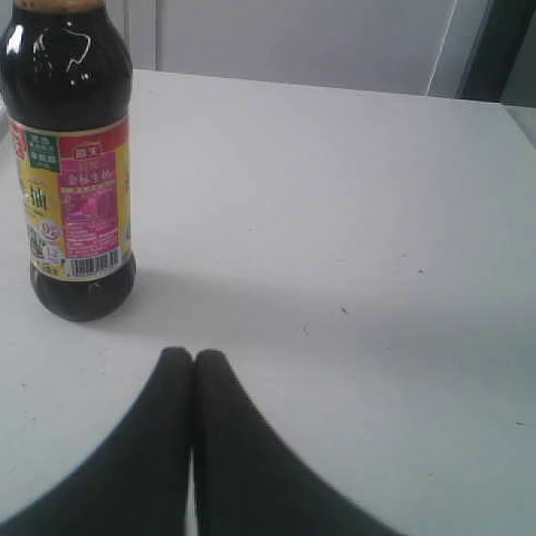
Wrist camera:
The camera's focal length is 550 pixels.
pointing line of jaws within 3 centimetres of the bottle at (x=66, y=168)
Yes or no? no
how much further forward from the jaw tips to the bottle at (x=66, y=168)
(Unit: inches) 6.4 inches
